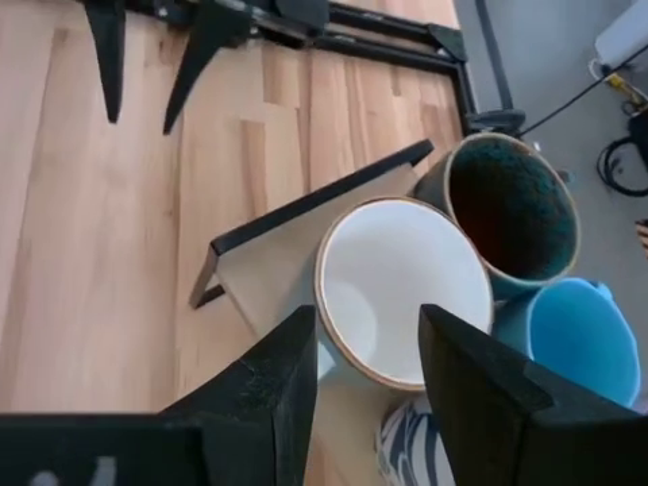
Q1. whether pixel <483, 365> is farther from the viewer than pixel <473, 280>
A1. no

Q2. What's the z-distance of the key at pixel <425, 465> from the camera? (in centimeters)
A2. I don't see a key.

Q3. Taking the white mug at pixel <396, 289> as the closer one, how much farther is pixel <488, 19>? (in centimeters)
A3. Roughly 207.2 cm.

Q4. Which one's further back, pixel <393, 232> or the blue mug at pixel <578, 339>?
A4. I think the blue mug at pixel <578, 339>.

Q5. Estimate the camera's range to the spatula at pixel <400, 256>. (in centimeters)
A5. I don't see any spatula in this image.

